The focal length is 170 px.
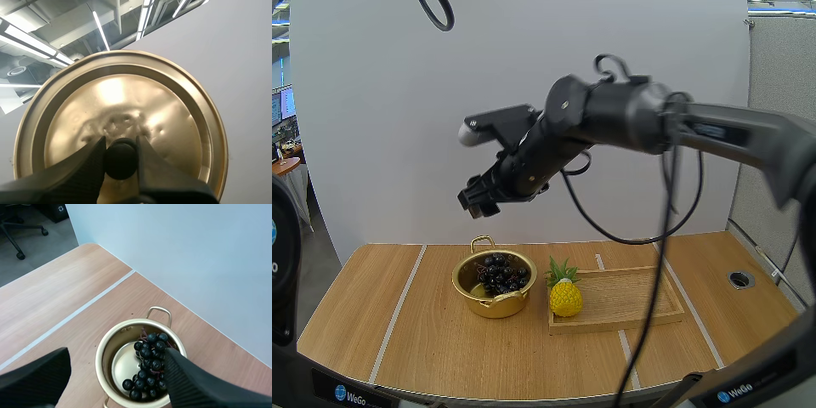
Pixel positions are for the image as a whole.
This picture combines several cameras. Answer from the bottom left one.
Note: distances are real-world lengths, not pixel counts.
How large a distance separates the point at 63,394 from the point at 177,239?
14.47 inches

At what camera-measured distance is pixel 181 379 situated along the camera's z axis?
82mm

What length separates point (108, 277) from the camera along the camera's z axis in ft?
1.60

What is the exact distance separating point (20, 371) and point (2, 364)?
0.36 m

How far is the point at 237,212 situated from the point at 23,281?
51.1 cm

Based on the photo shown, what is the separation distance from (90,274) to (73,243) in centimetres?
128.0

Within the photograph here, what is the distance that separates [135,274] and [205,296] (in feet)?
0.69

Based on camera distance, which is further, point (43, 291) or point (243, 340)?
point (43, 291)

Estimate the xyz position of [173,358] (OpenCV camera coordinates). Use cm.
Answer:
(2.1, 3.0, 9.7)

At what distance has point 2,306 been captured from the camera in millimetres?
424

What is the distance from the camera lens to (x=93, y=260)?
52.4 cm

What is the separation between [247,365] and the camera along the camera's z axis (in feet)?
1.17

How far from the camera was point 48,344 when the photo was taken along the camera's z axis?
1.223ft

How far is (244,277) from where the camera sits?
27.6 cm

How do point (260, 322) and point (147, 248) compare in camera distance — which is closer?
point (260, 322)

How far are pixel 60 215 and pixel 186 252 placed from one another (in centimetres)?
187.4

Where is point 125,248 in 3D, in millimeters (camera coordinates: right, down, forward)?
(-29, -158, 473)

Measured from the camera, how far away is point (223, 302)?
0.34 meters

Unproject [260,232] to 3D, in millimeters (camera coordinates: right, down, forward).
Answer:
(164, -97, 224)

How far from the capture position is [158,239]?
1.192 feet

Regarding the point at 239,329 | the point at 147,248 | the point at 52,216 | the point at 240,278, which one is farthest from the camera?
the point at 52,216

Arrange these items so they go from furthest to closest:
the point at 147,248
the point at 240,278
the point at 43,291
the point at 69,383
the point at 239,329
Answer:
1. the point at 43,291
2. the point at 147,248
3. the point at 239,329
4. the point at 69,383
5. the point at 240,278

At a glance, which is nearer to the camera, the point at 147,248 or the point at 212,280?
the point at 212,280
